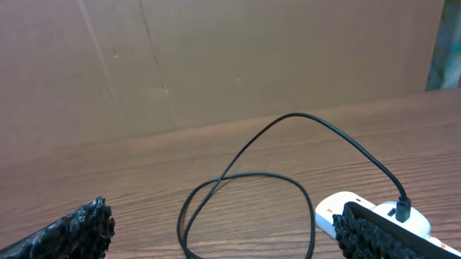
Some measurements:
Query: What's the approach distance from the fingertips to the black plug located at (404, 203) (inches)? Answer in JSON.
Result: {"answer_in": 3.8}
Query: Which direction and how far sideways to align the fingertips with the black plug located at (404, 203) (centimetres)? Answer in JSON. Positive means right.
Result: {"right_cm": 16.4}
